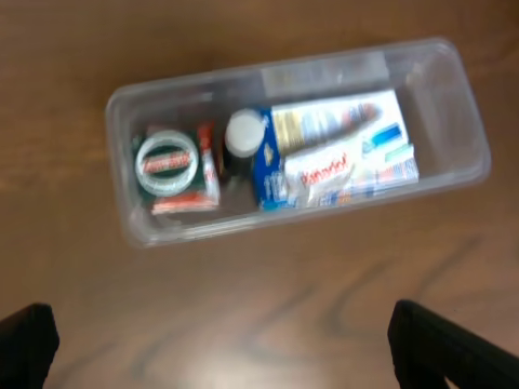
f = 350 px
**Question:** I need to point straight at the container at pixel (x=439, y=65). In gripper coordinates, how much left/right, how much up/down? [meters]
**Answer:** right by 0.218 meters, up by 0.037 meters

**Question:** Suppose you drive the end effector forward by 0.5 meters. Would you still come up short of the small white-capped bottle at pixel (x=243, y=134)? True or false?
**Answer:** false

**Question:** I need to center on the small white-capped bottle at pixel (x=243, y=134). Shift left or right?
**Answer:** right

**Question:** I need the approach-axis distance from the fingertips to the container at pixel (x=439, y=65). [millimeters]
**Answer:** ~288 millimeters

